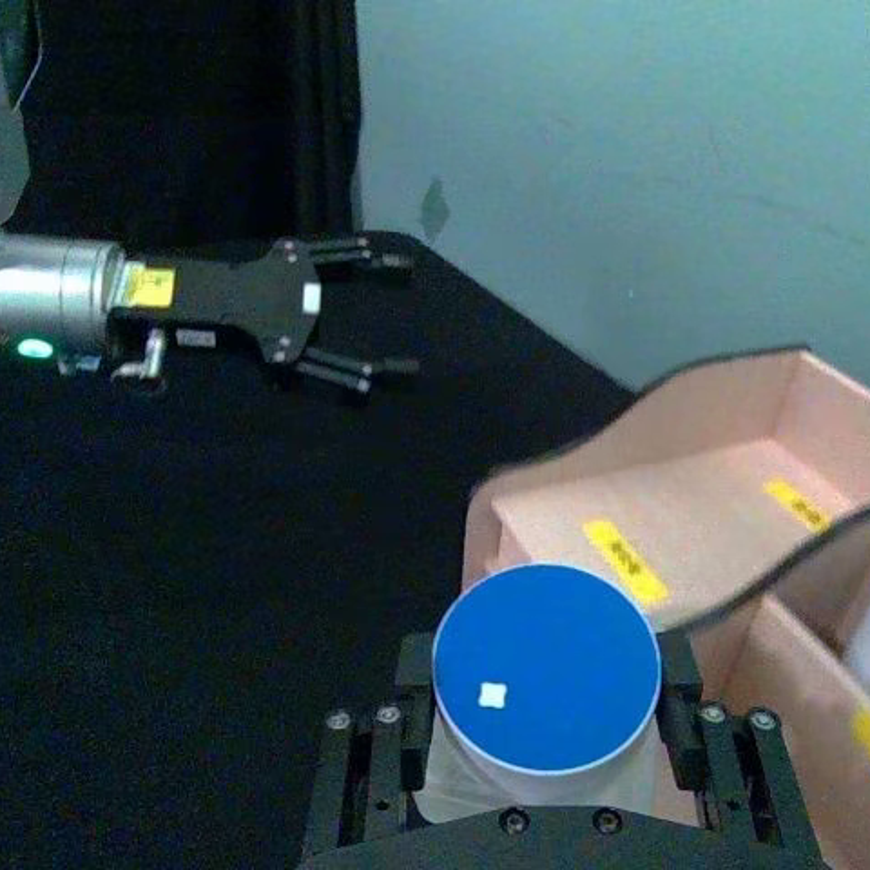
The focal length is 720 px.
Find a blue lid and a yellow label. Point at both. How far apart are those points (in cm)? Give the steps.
Blue lid: at (546, 662), depth: about 14.5 cm
Yellow label: at (635, 575), depth: about 29.6 cm
Offset across the image: about 4.6 cm
Depth offset = 29.6 - 14.5 = 15.1 cm
Distance = sqrt(offset across the image^2 + depth offset^2) = sqrt(4.6^2 + 15.1^2) = 15.8 cm
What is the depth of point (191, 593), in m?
0.38
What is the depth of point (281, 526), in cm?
42.6
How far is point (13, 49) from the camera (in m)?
0.25
